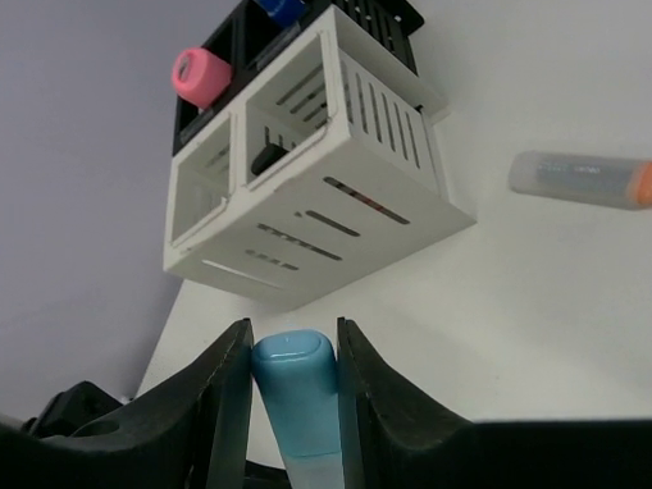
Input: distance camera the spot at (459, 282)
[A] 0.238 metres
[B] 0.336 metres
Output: B
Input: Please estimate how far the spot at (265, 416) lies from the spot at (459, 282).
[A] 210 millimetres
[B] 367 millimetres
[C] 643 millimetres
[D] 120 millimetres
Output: A
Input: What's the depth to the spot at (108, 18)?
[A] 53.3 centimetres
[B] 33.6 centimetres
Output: A
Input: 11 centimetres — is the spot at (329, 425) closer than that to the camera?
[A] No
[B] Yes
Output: A
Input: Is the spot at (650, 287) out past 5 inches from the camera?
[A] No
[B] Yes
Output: B
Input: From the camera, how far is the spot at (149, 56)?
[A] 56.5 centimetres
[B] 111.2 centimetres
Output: A
